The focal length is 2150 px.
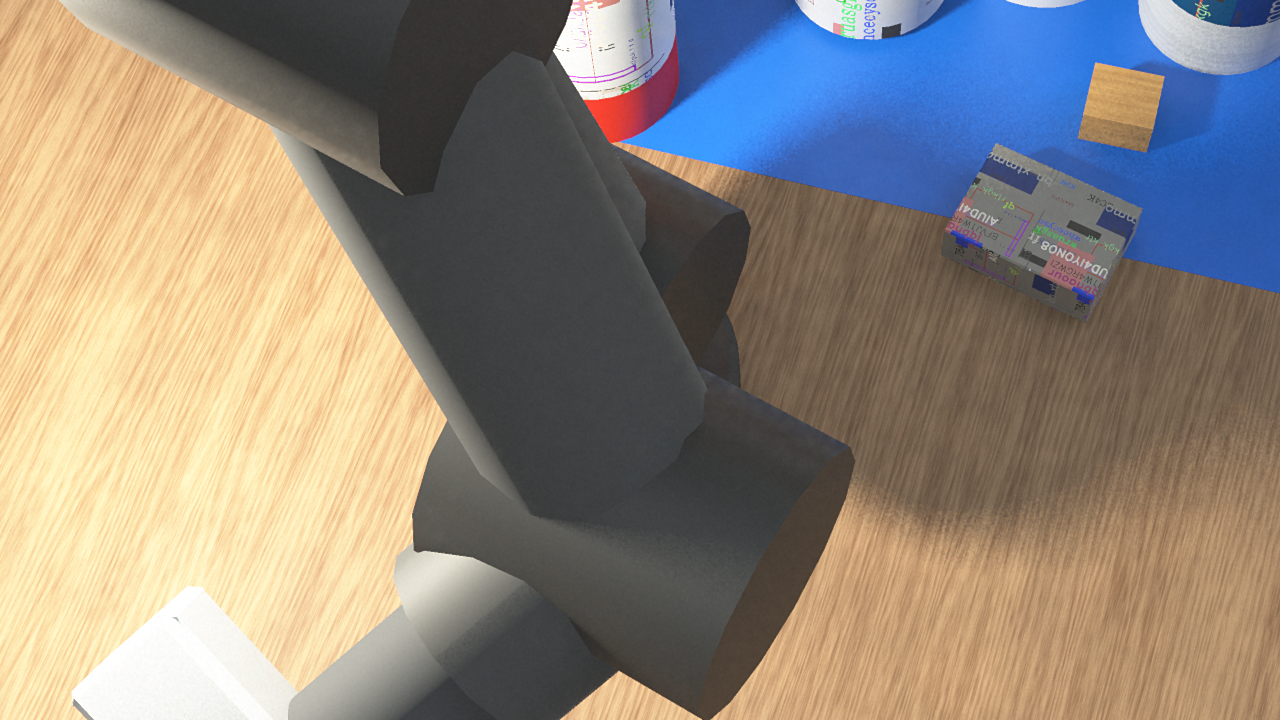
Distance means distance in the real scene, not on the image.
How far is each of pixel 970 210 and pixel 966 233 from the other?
12 mm

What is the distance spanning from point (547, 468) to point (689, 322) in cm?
23.0

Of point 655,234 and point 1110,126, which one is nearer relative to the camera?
point 655,234

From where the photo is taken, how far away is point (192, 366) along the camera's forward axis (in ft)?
3.239

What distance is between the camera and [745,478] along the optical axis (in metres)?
0.627

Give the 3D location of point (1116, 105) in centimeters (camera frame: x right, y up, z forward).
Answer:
(22.0, 11.8, 99.2)

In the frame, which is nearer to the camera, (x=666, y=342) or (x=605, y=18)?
(x=666, y=342)

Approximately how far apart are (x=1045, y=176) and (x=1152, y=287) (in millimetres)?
70

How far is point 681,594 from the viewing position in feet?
2.041

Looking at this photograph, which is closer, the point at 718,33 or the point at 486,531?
the point at 486,531

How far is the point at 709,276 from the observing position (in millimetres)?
834

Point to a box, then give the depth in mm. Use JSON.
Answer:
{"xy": [1040, 232], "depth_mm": 962}

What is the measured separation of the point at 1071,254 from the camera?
95.6 cm

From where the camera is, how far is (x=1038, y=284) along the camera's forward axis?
3.153 feet

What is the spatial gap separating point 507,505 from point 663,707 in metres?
0.290

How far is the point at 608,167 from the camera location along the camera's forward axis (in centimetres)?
73.6

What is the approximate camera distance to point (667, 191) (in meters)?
0.817

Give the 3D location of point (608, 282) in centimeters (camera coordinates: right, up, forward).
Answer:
(-0.9, 2.2, 60.1)
